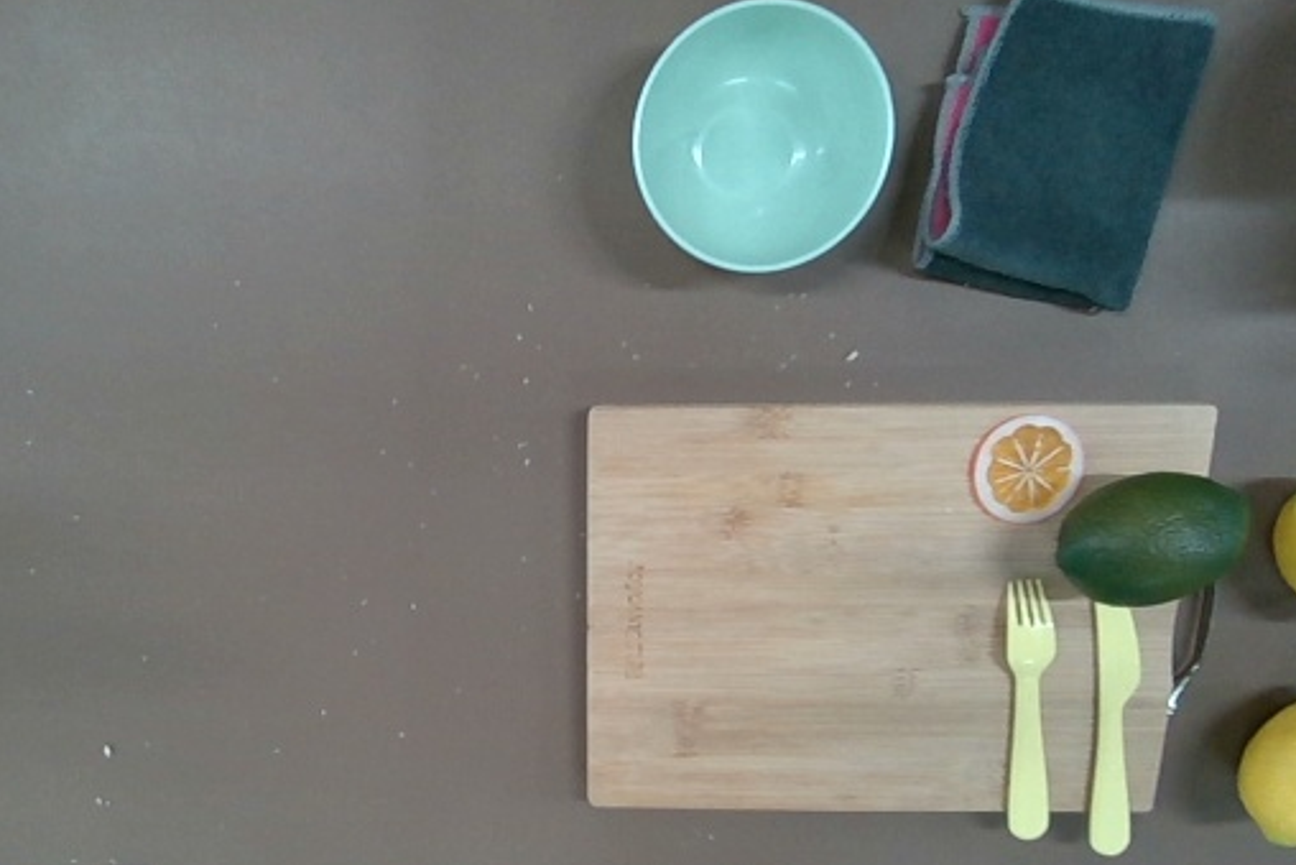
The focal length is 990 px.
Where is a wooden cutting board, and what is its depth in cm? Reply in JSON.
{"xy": [802, 567], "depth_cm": 54.3}
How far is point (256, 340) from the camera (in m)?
0.55
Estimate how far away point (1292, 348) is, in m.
0.51
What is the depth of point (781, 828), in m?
0.60
